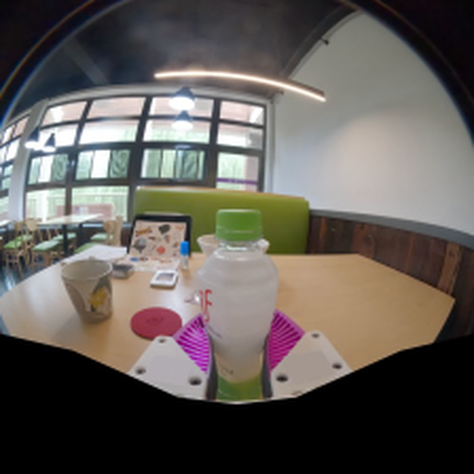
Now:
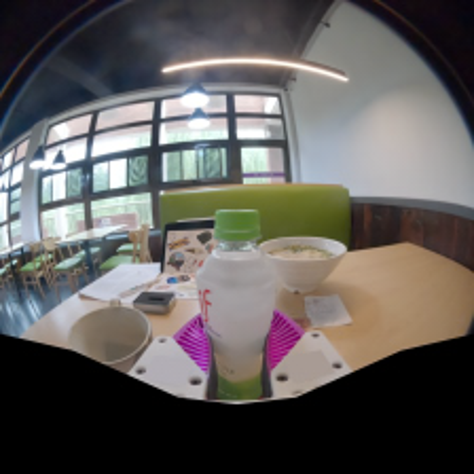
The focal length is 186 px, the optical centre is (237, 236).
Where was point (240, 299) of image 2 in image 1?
moved
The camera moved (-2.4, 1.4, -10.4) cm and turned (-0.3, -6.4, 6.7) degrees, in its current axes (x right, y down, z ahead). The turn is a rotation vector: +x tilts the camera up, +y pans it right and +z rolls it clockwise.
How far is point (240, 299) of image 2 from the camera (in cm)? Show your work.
In image 1: it moved, so can't triangulate
Depth by eye ≈ 8.9 cm
